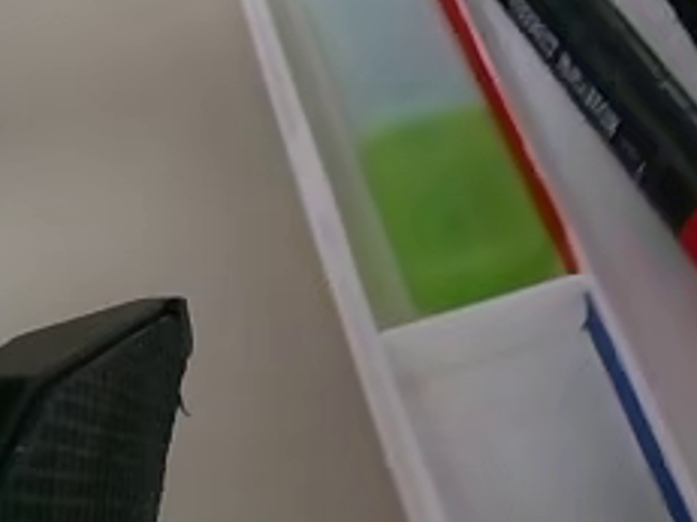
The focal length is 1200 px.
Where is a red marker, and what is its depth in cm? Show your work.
Location: (629, 98)
Opposite edges: (616, 158), (689, 100)
Apparent size = sqrt((689 - 616)^2 + (158 - 100)^2) = 93 px
Physical size: about 1.7 cm
Depth = focal length * physical size / apparent size = 1200 * 1.7 / 93 = 21.9 cm
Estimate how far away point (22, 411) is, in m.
0.072
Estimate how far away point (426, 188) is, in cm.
21.0
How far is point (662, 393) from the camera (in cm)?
20.3
